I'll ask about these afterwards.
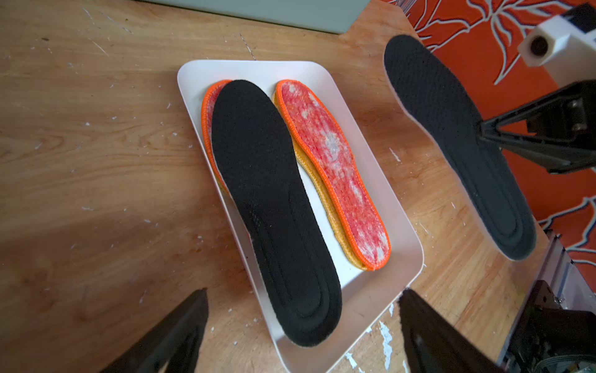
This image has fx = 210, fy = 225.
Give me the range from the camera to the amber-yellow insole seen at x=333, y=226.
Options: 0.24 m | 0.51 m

0.24 m

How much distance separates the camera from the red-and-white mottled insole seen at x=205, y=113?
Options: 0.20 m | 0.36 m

0.20 m

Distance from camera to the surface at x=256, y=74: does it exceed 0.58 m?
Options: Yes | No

No

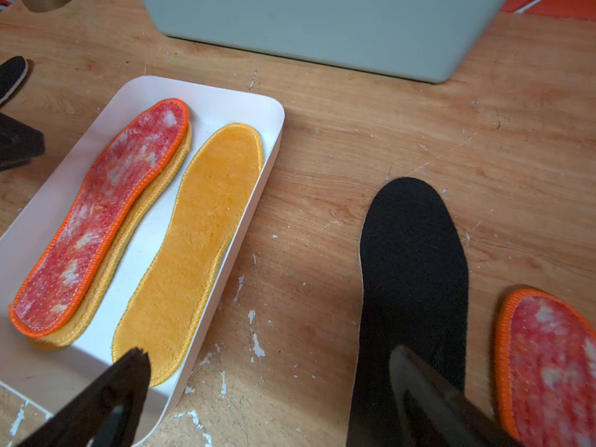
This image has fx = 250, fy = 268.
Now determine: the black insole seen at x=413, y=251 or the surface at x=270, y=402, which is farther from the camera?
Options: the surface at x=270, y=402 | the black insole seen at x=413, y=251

the black insole seen at x=413, y=251

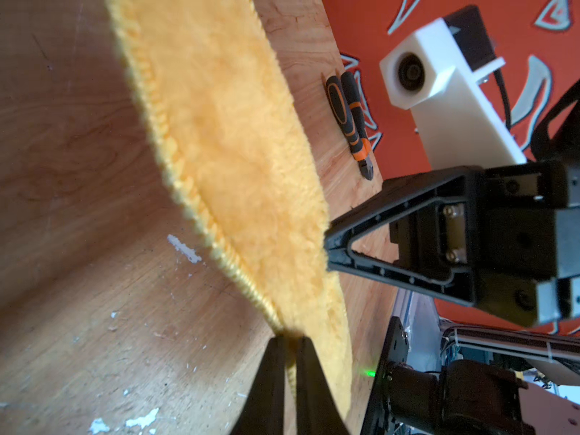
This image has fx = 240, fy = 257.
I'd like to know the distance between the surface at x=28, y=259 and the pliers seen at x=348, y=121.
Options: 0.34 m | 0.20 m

0.34 m

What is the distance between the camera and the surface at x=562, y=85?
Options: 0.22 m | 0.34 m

0.34 m

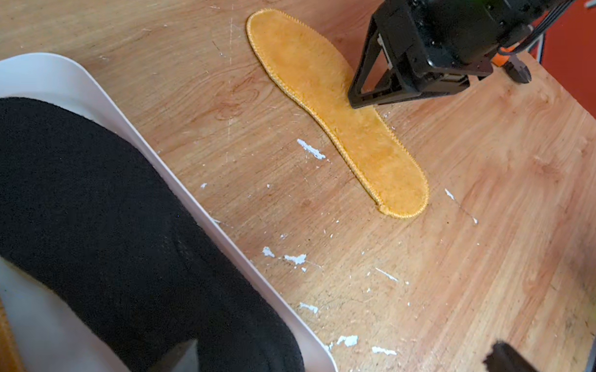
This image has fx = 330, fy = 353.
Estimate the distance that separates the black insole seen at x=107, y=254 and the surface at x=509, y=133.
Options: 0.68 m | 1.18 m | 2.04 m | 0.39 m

0.39 m

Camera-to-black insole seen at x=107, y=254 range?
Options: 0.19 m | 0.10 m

0.19 m

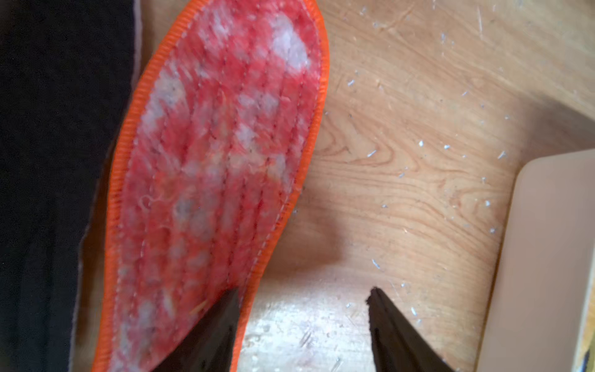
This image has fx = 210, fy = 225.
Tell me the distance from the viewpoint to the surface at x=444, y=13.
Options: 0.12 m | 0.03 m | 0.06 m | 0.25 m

0.12 m

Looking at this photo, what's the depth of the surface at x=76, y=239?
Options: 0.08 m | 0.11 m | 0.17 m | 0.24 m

0.08 m

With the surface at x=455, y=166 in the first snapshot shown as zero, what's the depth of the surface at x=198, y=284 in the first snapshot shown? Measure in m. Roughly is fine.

-0.03 m

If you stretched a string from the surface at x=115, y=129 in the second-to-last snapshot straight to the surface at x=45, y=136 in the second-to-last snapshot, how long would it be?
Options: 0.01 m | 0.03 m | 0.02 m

0.03 m

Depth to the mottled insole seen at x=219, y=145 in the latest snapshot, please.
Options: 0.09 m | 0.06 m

0.09 m

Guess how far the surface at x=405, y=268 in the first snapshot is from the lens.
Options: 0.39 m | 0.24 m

0.24 m

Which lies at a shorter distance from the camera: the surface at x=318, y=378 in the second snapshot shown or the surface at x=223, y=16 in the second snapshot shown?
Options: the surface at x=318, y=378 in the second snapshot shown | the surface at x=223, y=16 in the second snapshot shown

the surface at x=318, y=378 in the second snapshot shown

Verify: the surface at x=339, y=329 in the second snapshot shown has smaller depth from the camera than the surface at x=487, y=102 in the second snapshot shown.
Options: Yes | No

Yes

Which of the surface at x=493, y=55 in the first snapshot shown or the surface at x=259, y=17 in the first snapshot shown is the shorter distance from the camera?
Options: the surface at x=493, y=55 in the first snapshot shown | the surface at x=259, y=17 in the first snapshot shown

the surface at x=259, y=17 in the first snapshot shown

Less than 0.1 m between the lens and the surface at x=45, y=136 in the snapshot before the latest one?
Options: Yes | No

No

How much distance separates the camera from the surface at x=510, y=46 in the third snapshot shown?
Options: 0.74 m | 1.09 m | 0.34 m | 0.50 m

0.34 m

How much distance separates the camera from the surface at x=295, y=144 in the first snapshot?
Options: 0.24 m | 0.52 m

0.24 m

